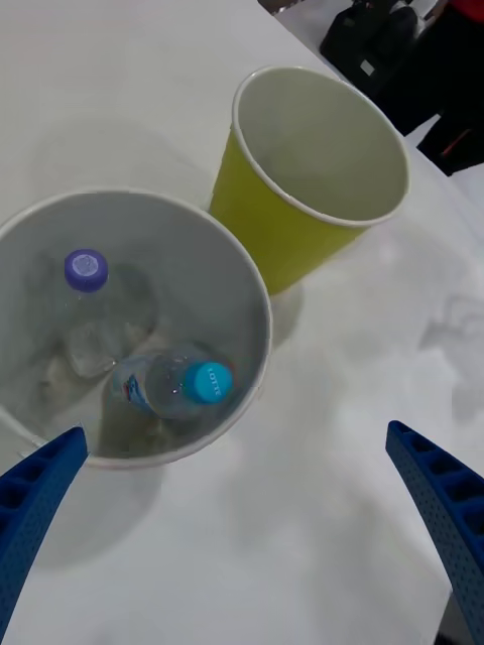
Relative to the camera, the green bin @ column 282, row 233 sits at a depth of 40.6cm.
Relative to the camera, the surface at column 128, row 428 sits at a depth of 44.4cm.
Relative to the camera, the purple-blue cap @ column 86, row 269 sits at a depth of 28.6cm.
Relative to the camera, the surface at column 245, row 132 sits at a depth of 45.7cm.
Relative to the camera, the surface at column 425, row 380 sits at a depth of 62.7cm.
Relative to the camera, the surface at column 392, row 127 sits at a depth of 44.1cm.
